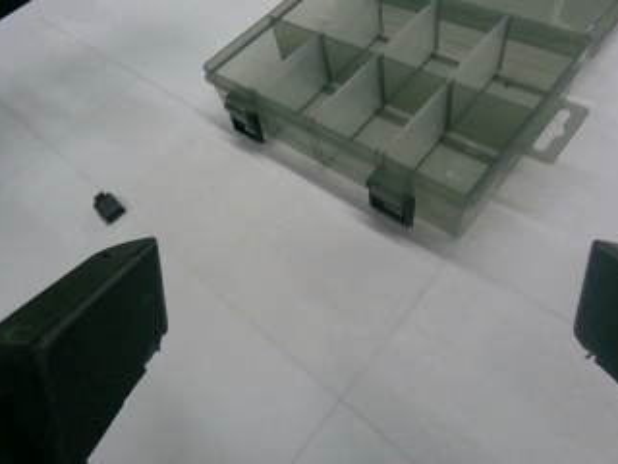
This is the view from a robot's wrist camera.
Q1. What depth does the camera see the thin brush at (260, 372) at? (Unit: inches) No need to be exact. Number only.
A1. not found

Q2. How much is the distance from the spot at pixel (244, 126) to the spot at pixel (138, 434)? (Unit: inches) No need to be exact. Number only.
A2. 8

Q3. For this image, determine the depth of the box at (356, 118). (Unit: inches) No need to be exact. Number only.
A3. 10

